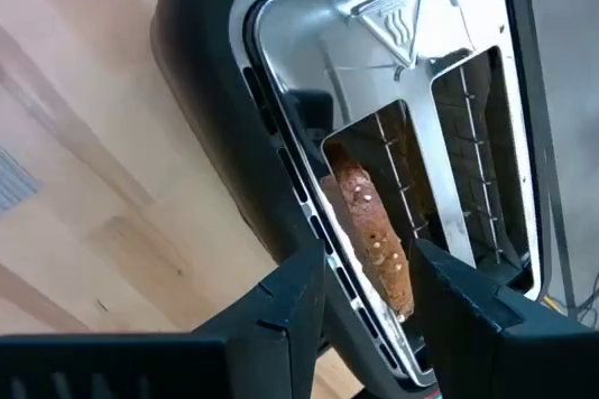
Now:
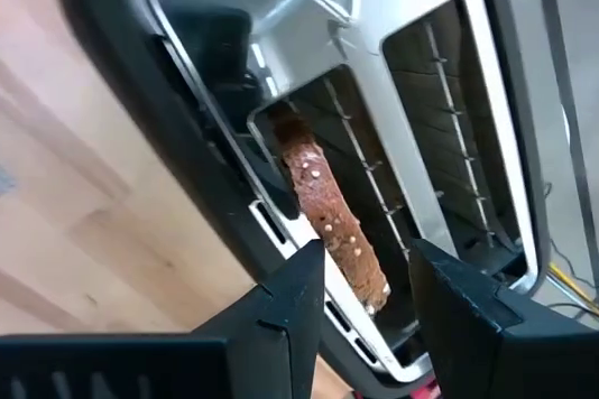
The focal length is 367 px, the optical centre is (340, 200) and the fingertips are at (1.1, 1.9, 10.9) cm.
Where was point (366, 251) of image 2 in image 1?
[404, 266]
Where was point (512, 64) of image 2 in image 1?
[531, 104]
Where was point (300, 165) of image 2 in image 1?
[352, 188]
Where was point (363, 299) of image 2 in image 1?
[397, 309]
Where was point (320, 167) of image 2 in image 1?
[370, 191]
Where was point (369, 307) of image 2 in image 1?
[401, 316]
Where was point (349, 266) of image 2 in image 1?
[390, 278]
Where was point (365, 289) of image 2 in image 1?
[399, 300]
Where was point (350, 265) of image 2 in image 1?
[390, 278]
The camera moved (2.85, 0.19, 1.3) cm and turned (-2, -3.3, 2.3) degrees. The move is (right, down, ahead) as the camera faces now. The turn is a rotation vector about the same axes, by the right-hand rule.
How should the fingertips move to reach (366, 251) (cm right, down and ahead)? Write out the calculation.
Same point in image 1: (404, 266)
Lens distortion: small
Corrected for the turn = (404, 266) rotated by (2, 3.3, -2.3) degrees = (428, 251)
Shift in x = 428 - 366 = 62 px
Pixels from centre = 428 - 340 = 88 px
Depth = (focal length * move right - pixels from centre * move ahead) / shift = (367 * 2.85 - 88 * 1.3) / 62 = (1045.95 - 114.4) / 62 = 931.55 / 62 = 15.0 cm
Right of the camera = (x - centre x) * depth / focal length = (366 - 340) * 15.0 / 367 = 1.1 cm
Down from the camera = (y - centre y) * depth / focal length = (251 - 200) * 15.0 / 367 = 2.1 cm
Offset = (right, down, depth) - fingertips = (1.1, 2.1, 15.0) - (1.1, 1.9, 10.9) = (0.0, 0.2, 4.1) cm
Would the fingertips close on that exact spot? no
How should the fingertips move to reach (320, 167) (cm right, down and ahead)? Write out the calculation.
Same point in image 1: (370, 191)
Lens distortion: small
Corrected for the turn = (370, 191) rotated by (2, 3.3, -2.3) degrees = (391, 176)
Shift in x = 391 - 320 = 71 px
Pixels from centre = 391 - 340 = 51 px
Depth = (focal length * move right - pixels from centre * move ahead) / shift = (367 * 2.85 - 51 * 1.3) / 71 = (1045.95 - 66.3) / 71 = 979.65 / 71 = 13.8 cm
Right of the camera = (x - centre x) * depth / focal length = (320 - 340) * 13.8 / 367 = -0.8 cm
Down from the camera = (y - centre y) * depth / focal length = (167 - 200) * 13.8 / 367 = -1.2 cm
Offset = (right, down, depth) - fingertips = (-0.8, -1.2, 13.8) - (1.1, 1.9, 10.9) = (-1.9, -3.1, 2.9) cm
Would the fingertips close on that exact spot? no
